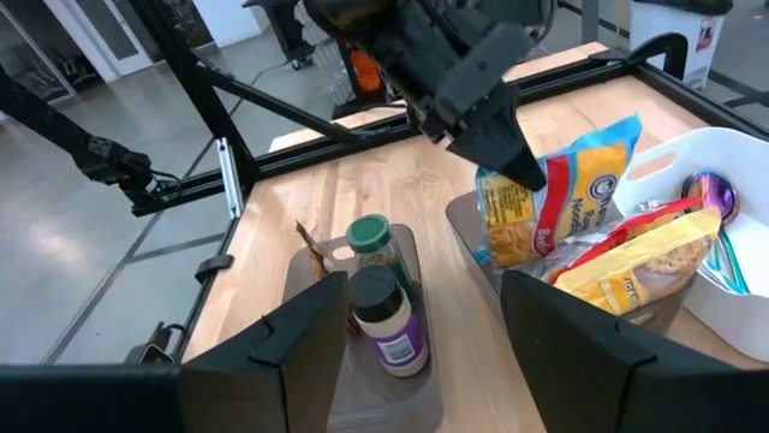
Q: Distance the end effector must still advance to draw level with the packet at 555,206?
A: 0.183 metres
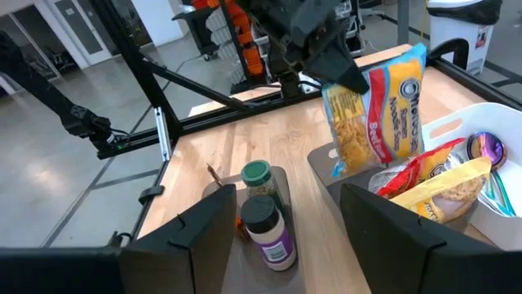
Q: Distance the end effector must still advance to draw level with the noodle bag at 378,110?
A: 0.198 metres
